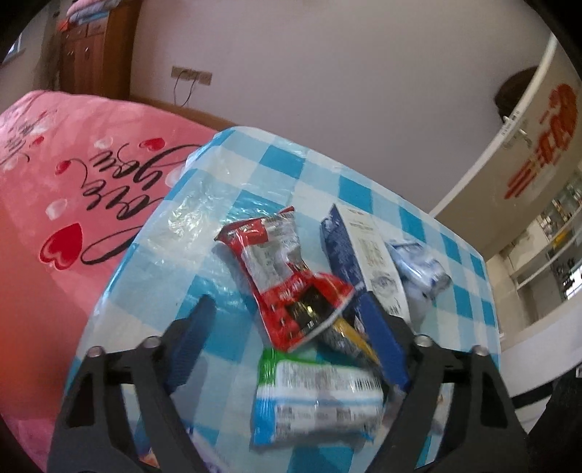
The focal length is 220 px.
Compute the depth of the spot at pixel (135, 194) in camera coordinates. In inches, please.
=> I'd estimate 11.9 in.
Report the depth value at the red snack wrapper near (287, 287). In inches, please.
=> Depth: 6.8 in.
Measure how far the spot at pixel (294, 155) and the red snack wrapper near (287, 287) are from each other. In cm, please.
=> Around 21.1 cm.
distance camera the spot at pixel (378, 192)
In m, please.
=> 0.338 m, roughly.
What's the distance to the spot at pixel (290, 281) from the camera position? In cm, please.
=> 17.6 cm, roughly.
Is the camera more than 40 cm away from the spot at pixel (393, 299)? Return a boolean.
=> false
